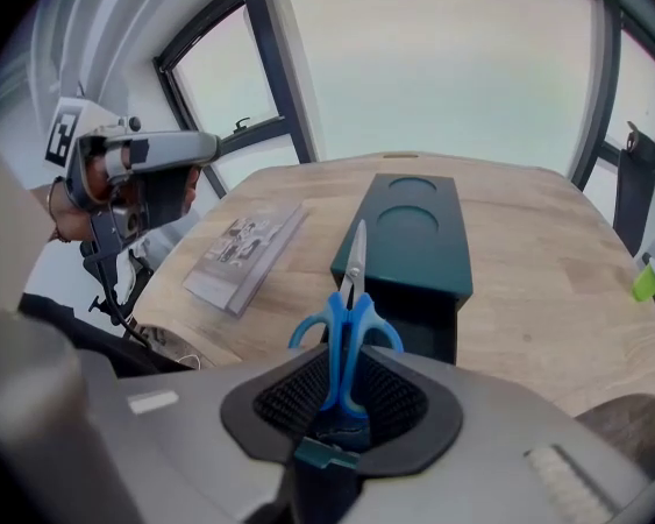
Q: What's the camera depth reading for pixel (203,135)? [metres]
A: 0.113 m.
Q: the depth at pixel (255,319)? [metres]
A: 0.262 m.
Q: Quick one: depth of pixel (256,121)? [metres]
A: 0.913 m.
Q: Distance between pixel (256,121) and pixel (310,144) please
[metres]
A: 0.425 m.
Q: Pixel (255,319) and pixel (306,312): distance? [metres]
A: 0.087 m.
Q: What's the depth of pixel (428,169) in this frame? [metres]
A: 0.428 m.
